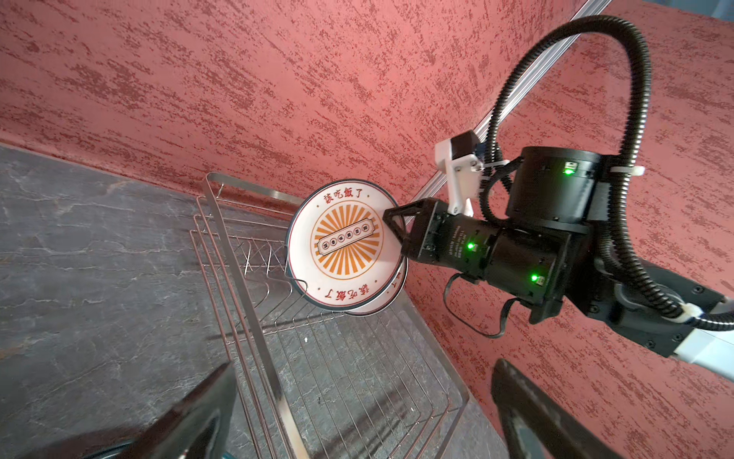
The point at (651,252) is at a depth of 56.3 cm.
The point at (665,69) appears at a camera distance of 60.2 cm.
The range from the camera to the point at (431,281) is 84.7 cm.
